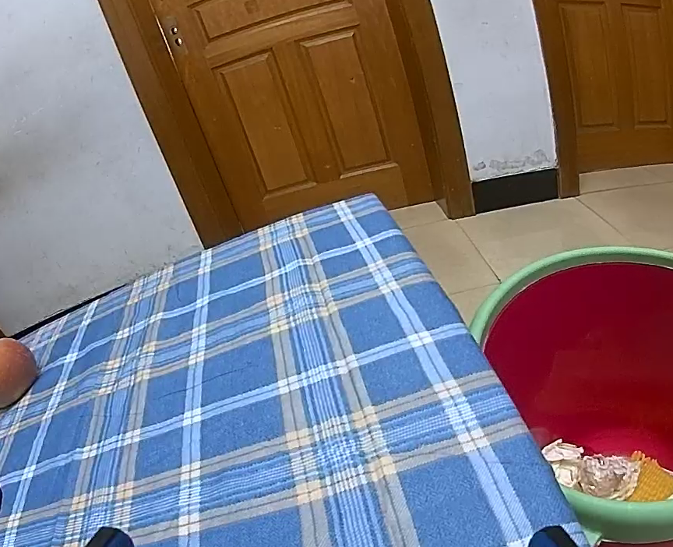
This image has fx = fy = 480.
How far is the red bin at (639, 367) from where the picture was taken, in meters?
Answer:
0.38 m
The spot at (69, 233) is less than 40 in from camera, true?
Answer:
no
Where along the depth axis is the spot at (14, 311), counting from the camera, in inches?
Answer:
68 in
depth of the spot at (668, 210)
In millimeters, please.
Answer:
1463 mm
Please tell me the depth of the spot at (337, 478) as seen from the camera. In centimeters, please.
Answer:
22 cm
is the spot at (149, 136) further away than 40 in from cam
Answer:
yes
